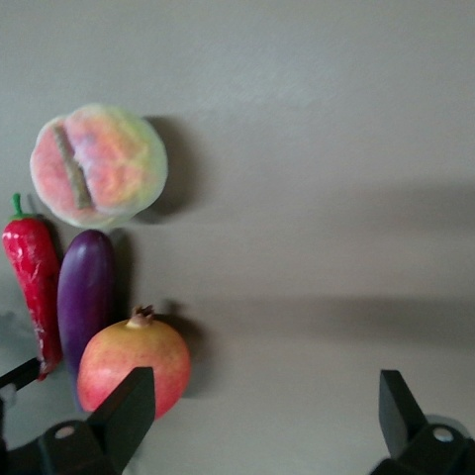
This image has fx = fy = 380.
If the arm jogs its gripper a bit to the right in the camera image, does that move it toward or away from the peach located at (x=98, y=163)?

away from

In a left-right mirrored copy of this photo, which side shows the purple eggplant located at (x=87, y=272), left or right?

right

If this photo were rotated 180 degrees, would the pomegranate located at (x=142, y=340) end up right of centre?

yes

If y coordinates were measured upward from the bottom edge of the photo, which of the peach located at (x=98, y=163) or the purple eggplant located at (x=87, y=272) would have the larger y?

the peach

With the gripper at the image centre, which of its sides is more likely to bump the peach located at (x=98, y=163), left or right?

left

